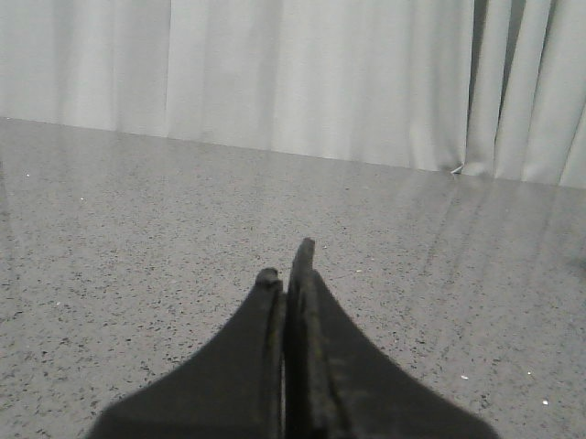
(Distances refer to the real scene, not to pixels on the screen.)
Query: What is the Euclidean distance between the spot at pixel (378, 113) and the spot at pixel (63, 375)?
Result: 647 millimetres.
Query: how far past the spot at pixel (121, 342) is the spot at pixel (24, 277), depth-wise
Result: 54 millimetres.
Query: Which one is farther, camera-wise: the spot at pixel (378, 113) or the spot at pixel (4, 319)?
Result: The spot at pixel (378, 113).
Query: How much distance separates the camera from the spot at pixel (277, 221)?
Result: 471 millimetres.
